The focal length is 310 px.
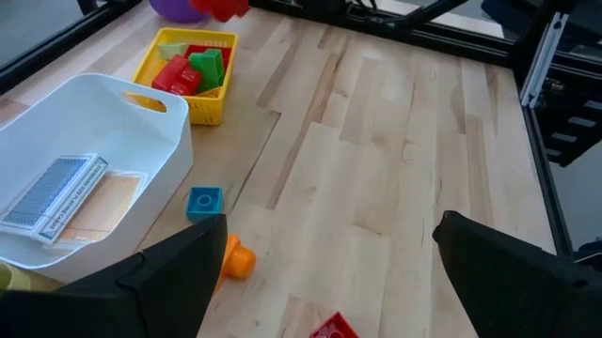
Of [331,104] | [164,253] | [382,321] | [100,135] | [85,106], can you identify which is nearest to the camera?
[164,253]

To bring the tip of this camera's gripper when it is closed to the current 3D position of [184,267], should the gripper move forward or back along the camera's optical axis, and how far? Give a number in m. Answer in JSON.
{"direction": "back", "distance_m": 0.032}

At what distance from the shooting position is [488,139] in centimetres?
44.5

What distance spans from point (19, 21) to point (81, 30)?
0.305 ft

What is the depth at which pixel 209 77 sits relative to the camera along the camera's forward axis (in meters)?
0.40

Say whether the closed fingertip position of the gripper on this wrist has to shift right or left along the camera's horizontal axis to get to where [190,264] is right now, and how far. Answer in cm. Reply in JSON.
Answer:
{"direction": "left", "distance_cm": 4.0}

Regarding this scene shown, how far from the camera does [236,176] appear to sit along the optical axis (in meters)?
0.36

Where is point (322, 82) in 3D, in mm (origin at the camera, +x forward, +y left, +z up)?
(490, -30, 144)

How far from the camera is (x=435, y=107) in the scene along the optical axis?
479 millimetres

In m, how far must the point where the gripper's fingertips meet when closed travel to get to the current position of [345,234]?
0.23

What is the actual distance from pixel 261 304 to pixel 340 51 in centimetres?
44.8

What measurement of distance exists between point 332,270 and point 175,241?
24.6 centimetres

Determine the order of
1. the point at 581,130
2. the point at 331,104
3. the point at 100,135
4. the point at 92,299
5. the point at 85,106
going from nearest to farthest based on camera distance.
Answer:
the point at 92,299, the point at 85,106, the point at 100,135, the point at 331,104, the point at 581,130

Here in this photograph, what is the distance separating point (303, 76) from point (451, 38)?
12.77 inches

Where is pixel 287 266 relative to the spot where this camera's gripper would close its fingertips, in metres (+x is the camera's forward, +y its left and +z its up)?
(0.194, 0.026, -0.075)

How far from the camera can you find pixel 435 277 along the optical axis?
31.0 centimetres

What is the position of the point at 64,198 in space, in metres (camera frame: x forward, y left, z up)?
(0.276, 0.219, -0.025)

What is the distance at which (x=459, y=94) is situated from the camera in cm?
50.6

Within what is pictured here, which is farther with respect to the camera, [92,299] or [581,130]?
[581,130]

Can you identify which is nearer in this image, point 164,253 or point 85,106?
point 164,253

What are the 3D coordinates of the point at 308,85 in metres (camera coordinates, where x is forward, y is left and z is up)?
(0.480, -0.007, 0.135)

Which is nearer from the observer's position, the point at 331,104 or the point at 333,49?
the point at 331,104

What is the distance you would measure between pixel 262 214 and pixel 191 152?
0.362 feet

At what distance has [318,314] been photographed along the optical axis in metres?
0.28

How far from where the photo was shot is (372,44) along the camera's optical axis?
574mm

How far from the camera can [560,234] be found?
35.3 centimetres

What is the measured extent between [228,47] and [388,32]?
319 millimetres
